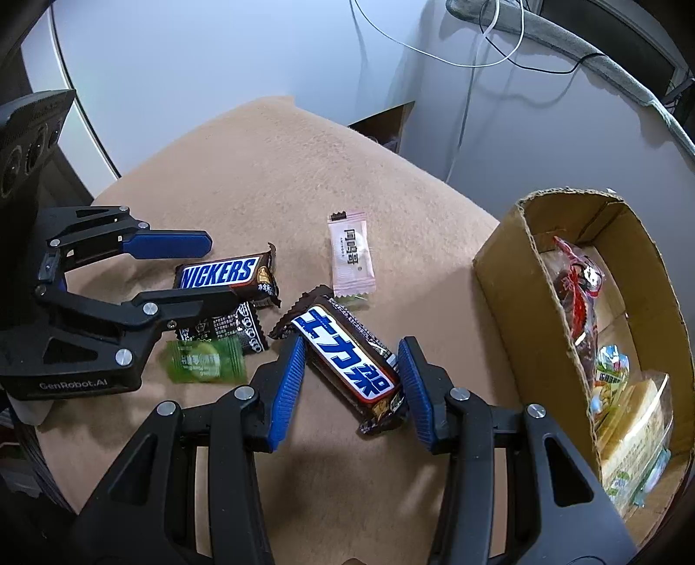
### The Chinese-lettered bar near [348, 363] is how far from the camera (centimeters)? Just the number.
11.5

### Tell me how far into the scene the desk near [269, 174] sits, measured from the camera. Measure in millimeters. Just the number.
201

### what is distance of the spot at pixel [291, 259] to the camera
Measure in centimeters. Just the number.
16.2

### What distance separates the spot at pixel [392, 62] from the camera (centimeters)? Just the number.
40.4

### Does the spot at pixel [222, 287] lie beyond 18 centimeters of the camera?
No.

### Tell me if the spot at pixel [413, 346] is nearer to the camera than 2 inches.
No.

